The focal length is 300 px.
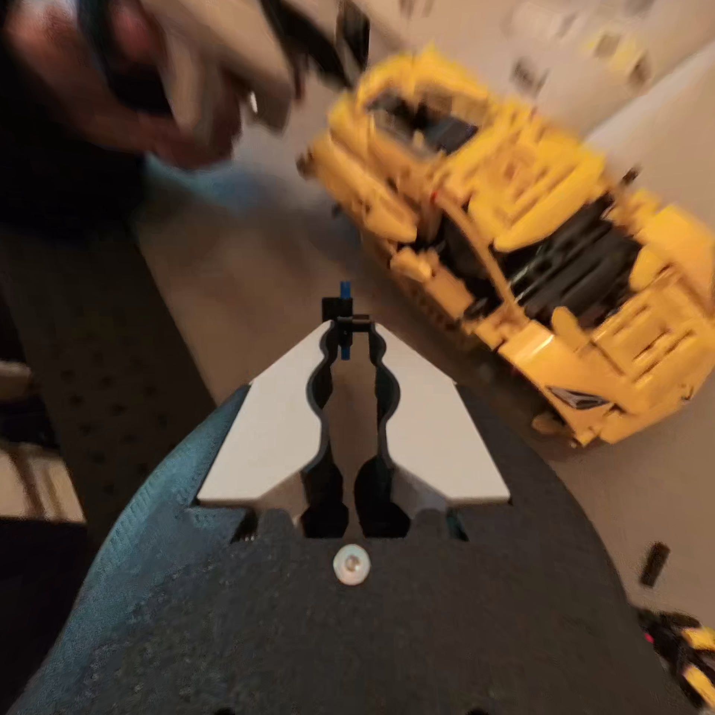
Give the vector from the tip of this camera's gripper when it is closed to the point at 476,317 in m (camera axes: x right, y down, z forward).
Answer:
(0.065, -0.006, 0.009)

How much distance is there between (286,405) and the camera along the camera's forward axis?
0.09 meters

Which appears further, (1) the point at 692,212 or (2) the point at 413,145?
(1) the point at 692,212

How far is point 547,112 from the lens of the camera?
0.664ft

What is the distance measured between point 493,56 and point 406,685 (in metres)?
0.34

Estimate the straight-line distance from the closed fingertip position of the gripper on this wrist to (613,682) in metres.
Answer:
0.13

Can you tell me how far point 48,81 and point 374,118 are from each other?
18.0 centimetres

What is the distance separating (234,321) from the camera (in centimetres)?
22.0

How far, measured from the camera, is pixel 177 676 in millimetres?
39

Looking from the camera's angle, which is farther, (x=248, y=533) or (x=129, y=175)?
(x=129, y=175)

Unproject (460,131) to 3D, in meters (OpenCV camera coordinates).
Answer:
(0.054, -0.118, 0.157)

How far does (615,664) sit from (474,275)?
0.16 metres

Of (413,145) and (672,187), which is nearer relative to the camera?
(413,145)

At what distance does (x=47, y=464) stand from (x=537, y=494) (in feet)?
1.00

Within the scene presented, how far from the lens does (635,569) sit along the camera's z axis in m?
0.17

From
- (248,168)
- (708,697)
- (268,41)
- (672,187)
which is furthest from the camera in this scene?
(248,168)

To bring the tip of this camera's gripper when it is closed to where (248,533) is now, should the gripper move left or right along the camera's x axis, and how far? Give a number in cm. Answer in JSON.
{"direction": "left", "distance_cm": 2.1}

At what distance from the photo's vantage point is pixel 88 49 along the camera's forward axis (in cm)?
14.5

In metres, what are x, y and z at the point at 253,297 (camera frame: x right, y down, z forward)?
(-0.077, -0.045, 0.222)

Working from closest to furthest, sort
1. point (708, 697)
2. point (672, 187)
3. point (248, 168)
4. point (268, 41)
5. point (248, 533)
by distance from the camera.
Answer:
point (248, 533) < point (268, 41) < point (708, 697) < point (672, 187) < point (248, 168)

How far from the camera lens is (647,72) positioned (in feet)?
0.66

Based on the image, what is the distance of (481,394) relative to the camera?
7.61 inches

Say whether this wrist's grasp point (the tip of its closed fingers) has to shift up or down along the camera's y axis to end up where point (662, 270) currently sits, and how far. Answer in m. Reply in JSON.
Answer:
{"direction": "up", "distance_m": 0.030}

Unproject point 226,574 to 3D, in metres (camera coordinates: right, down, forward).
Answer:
(-0.021, 0.035, 0.048)

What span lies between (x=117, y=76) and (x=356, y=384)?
0.20 metres

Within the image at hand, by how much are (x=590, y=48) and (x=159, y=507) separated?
351 millimetres

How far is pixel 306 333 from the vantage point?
8.39 inches
